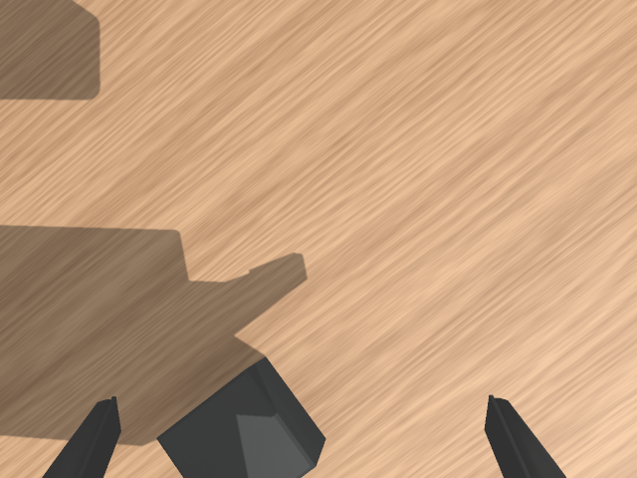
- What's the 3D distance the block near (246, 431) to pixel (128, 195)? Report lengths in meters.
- Around 0.094 m, point to point.
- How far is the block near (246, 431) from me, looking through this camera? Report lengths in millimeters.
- About 172 mm from the camera.
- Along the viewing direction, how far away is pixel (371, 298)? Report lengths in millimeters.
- Maybe 203 mm.
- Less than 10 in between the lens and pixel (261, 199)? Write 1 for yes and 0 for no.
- 1
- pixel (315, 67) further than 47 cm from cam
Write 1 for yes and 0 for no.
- 0
